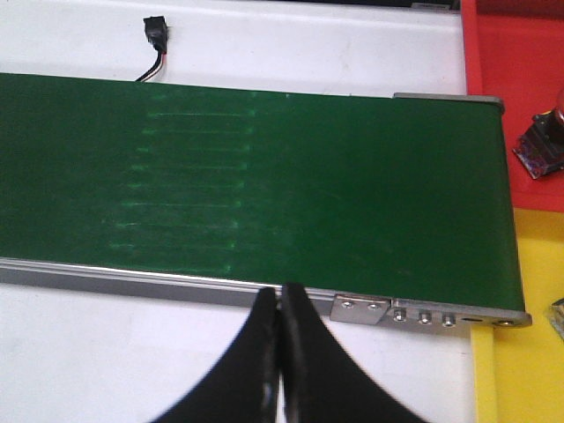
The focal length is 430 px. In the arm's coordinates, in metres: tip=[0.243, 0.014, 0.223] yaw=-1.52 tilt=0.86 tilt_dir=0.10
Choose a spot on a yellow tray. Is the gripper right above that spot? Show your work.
Yellow tray: at (520, 352)
Where the gripper would land: (305, 381)
Gap right in the picture ≈ 0.149 m
Gap up in the picture ≈ 0.023 m
Picture right, in the arm's axes = (cos(yaw), sin(yaw)) = (cos(-1.52), sin(-1.52)) = (0.051, -0.999)
Picture up, in the arm's axes = (-sin(yaw), cos(yaw)) = (0.999, 0.051)
Move = gap right * picture right + gap up * picture up = 0.149 * (0.051, -0.999) + 0.023 * (0.999, 0.051) = (0.031, -0.148) m
New position = tip + move = (0.243, 0.014) + (0.031, -0.148) = (0.274, -0.134) m
Length of the move = sqrt(0.031^2 + (-0.148)^2) = 0.151 m
Lined up (within 0.02 m)? 0.151 >= 0.02, so no
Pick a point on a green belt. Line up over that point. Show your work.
Green belt: at (264, 176)
Where the gripper would land: (305, 381)
Gap right in the picture ≈ -0.022 m
Gap up in the picture ≈ 0.129 m
Picture right, in the arm's axes = (cos(yaw), sin(yaw)) = (cos(-1.52), sin(-1.52)) = (0.051, -0.999)
Picture up, in the arm's axes = (-sin(yaw), cos(yaw)) = (0.999, 0.051)
Move = gap right * picture right + gap up * picture up = -0.022 * (0.051, -0.999) + 0.129 * (0.999, 0.051) = (0.128, 0.029) m
New position = tip + move = (0.243, 0.014) + (0.128, 0.029) = (0.371, 0.043) m
Length of the move = sqrt(0.128^2 + 0.029^2) = 0.131 m
Lined up to begin with (within 0.02 m)? 0.131 >= 0.02, so no
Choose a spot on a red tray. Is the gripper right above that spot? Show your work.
Red tray: at (511, 45)
Where the gripper would land: (305, 381)
Gap right in the picture ≈ 0.211 m
Gap up in the picture ≈ 0.306 m
Picture right, in the arm's axes = (cos(yaw), sin(yaw)) = (cos(-1.52), sin(-1.52)) = (0.051, -0.999)
Picture up, in the arm's axes = (-sin(yaw), cos(yaw)) = (0.999, 0.051)
Move = gap right * picture right + gap up * picture up = 0.211 * (0.051, -0.999) + 0.306 * (0.999, 0.051) = (0.316, -0.195) m
New position = tip + move = (0.243, 0.014) + (0.316, -0.195) = (0.559, -0.181) m
Length of the move = sqrt(0.316^2 + (-0.195)^2) = 0.371 m
Lined up (within 0.02 m)? 0.371 >= 0.02, so no
